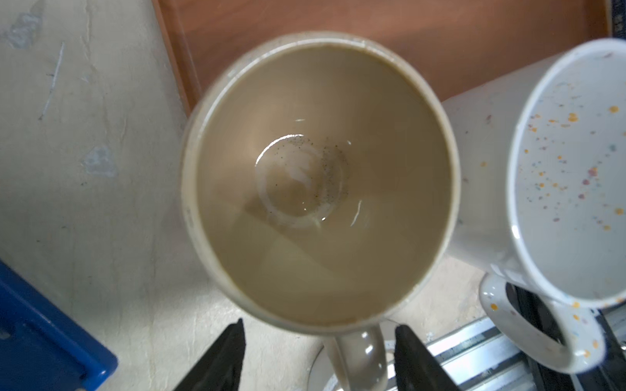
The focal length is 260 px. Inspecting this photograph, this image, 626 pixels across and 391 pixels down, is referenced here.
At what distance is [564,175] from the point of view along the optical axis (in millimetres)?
136

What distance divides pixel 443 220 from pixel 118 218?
0.542ft

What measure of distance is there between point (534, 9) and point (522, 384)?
27.9cm

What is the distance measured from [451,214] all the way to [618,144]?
0.329 feet

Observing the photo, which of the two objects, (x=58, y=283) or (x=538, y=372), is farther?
(x=538, y=372)

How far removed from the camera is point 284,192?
0.16 m

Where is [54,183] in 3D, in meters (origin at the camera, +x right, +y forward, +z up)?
(-0.138, 0.141, 0.006)

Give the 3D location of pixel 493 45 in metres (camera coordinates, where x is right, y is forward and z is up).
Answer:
(0.132, 0.185, 0.102)

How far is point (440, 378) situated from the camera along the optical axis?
68 mm

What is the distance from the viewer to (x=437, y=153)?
0.09 meters

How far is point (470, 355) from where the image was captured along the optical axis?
0.20 metres

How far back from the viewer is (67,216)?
0.471ft

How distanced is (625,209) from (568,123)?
4.3 centimetres

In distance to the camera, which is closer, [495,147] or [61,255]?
[495,147]

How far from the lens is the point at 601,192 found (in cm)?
12.1

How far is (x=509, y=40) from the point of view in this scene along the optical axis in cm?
18.7

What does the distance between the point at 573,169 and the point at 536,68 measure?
78mm

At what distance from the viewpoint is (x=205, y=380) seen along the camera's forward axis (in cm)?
6.6

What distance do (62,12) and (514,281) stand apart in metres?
0.24

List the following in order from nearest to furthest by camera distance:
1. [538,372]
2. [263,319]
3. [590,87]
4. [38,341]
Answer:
1. [263,319]
2. [590,87]
3. [38,341]
4. [538,372]

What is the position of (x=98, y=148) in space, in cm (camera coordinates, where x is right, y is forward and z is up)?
(-11.7, 14.4, 2.4)

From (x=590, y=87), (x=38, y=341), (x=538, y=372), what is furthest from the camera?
(x=538, y=372)
